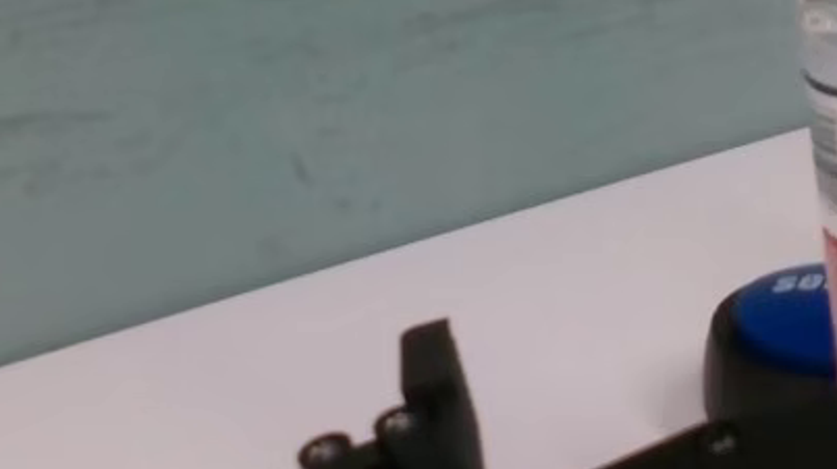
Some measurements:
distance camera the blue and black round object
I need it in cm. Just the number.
35.9
